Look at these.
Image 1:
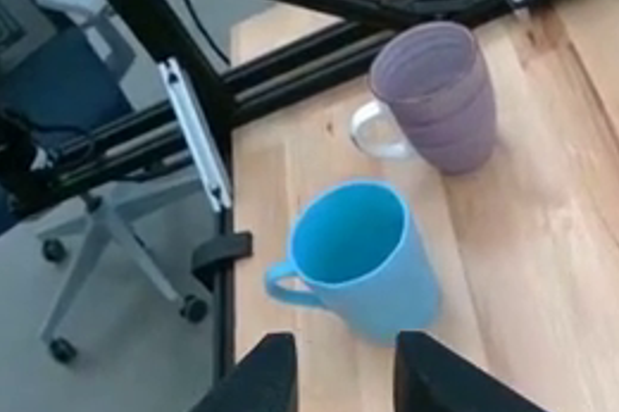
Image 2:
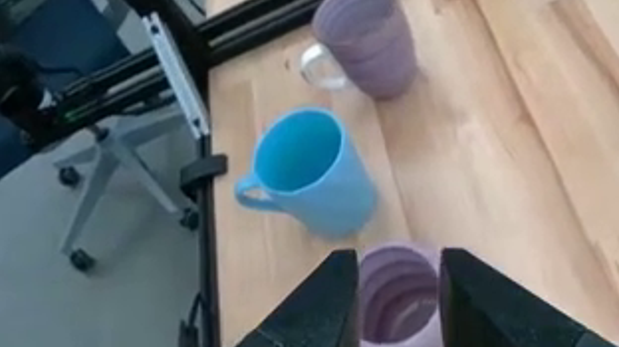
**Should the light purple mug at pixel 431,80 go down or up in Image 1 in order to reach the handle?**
down

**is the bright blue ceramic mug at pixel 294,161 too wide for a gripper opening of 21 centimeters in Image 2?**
nope

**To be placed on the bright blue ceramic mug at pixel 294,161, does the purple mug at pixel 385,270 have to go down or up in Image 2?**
up

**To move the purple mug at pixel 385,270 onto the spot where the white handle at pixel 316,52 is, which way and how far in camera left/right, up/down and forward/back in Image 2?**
5.7 centimeters left, 18.5 centimeters up and 15.5 centimeters forward

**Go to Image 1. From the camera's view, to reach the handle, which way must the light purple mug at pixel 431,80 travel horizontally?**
left

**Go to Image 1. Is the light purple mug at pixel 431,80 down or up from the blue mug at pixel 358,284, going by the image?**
up

